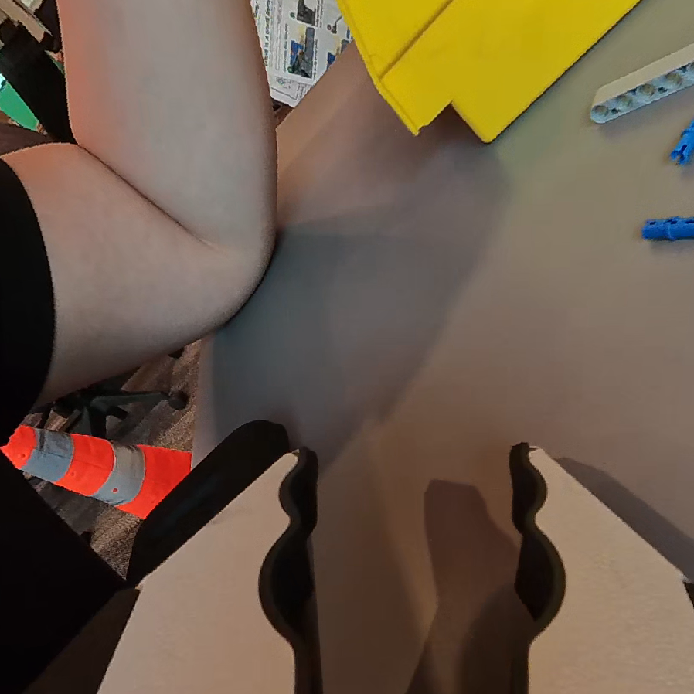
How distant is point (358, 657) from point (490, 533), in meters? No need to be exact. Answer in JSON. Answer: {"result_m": 0.05}
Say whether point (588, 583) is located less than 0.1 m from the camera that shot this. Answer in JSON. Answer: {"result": true}
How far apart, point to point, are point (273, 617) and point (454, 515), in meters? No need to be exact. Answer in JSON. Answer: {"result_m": 0.10}
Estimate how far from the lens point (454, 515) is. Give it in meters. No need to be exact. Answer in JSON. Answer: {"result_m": 0.18}
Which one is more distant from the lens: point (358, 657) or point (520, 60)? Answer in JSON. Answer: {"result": "point (520, 60)"}
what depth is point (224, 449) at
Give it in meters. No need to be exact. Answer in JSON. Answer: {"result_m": 0.26}
